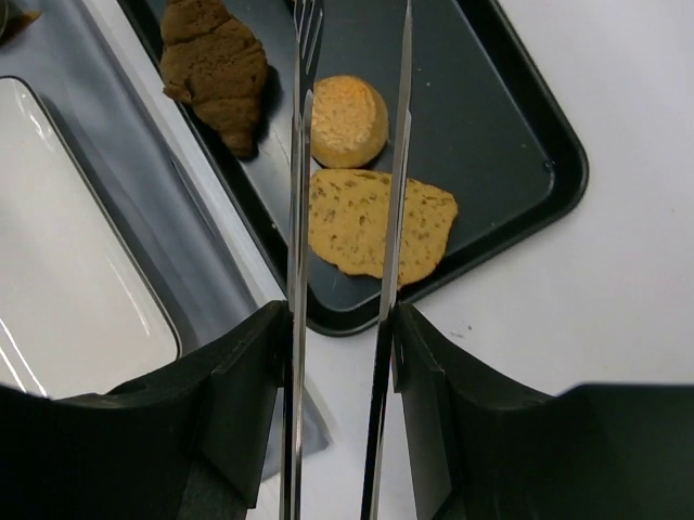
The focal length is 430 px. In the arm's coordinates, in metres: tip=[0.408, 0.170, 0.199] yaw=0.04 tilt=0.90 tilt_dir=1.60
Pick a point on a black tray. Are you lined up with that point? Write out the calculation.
Black tray: pixel (477, 98)
Spot straight below the gripper: (348, 287)
Error right in the image ≈ 0.101 m
Error up in the image ≈ 0.148 m
Image right, in the arm's axes = (cos(yaw), sin(yaw)) = (cos(0.04), sin(0.04)) = (0.999, 0.040)
Image up, in the arm's axes = (-sin(yaw), cos(yaw)) = (-0.040, 0.999)
Move = error right · image right + error up · image up = 0.101 · (0.999, 0.040) + 0.148 · (-0.040, 0.999) = (0.095, 0.152) m
New position = tip + move = (0.408, 0.170) + (0.095, 0.152) = (0.503, 0.322) m
Distance to move = √(0.095² + 0.152²) = 0.179 m
Lined up (within 0.02 m)? 0.179 ≥ 0.02, so no
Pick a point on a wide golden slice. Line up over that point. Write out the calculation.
Wide golden slice: pixel (423, 222)
Spot straight below the gripper: (348, 287)
Error right in the image ≈ 0.054 m
Error up in the image ≈ 0.048 m
Image right, in the arm's axes = (cos(yaw), sin(yaw)) = (cos(0.04), sin(0.04)) = (0.999, 0.040)
Image up, in the arm's axes = (-sin(yaw), cos(yaw)) = (-0.040, 0.999)
Move = error right · image right + error up · image up = 0.054 · (0.999, 0.040) + 0.048 · (-0.040, 0.999) = (0.052, 0.050) m
New position = tip + move = (0.408, 0.170) + (0.052, 0.050) = (0.460, 0.220) m
Distance to move = √(0.052² + 0.050²) = 0.072 m
Lined up before the move (within 0.02 m)? 0.072 ≥ 0.02, so no
